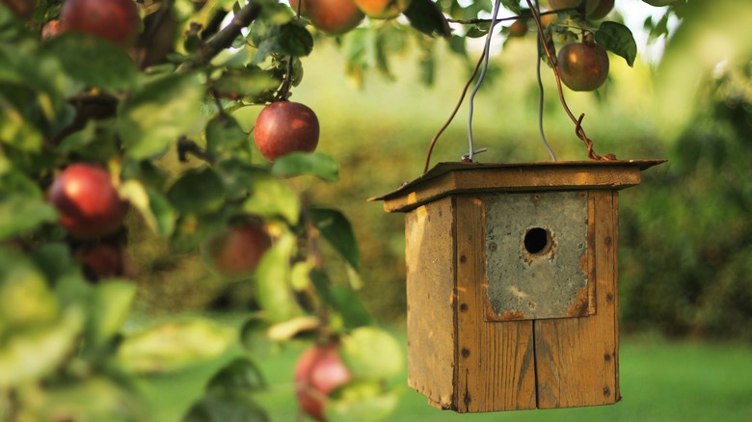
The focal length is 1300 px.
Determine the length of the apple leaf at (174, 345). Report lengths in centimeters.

I'd put the apple leaf at (174, 345) at 8.3 centimeters.

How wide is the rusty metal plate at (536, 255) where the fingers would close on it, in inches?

That'd be about 4.4 inches.

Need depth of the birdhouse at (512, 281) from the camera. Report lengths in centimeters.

Estimated at 143.1 centimeters.

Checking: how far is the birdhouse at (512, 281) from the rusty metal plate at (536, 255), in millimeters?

41 millimeters

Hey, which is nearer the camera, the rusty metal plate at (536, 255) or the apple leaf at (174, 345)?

The apple leaf, I think.

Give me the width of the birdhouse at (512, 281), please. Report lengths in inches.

Around 9.1 inches, I'd say.

